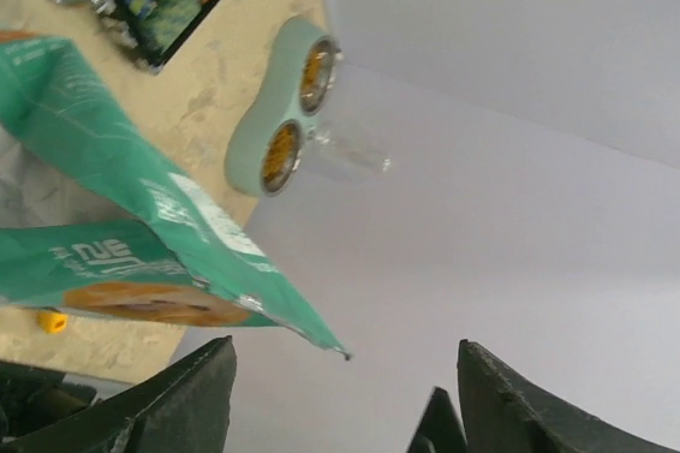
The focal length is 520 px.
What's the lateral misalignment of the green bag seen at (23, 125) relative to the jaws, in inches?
left by 5.8 inches
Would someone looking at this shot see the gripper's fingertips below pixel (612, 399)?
no
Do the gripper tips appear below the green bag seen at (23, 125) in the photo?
yes
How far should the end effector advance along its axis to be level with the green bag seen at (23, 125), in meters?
0.118 meters
